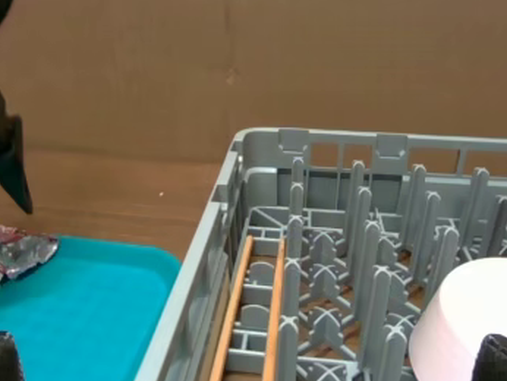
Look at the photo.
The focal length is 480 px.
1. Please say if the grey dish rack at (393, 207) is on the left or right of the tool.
Right
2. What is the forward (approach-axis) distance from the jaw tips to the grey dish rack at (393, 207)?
36.0 centimetres
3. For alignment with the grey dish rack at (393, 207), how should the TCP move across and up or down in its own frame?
Right: 14.9 centimetres, then down: 15.1 centimetres
